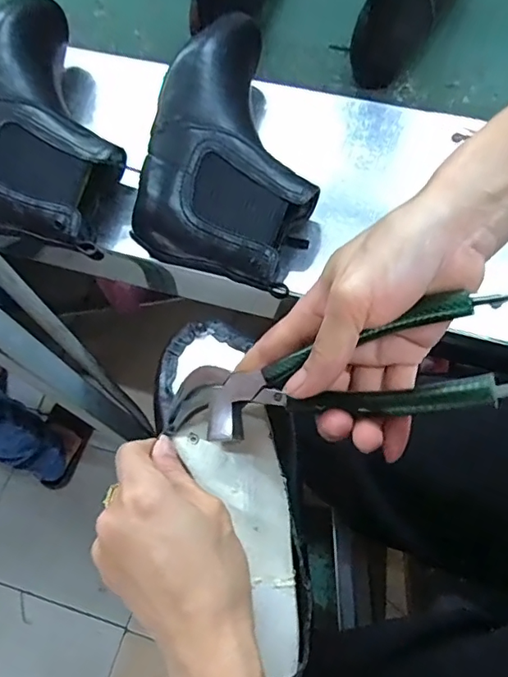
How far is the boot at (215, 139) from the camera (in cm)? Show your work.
Endpoints: (248, 15), (187, 269)
Actual size ≈ 24.1 cm
Size in pixels = √((248 − 187)² + (269 − 15)²) = 261 px
Focal length ≈ 510 px
Distance from the camera = focal length × actual size / size in pixels = 510 × 24.1 / 261 = 47.1 cm
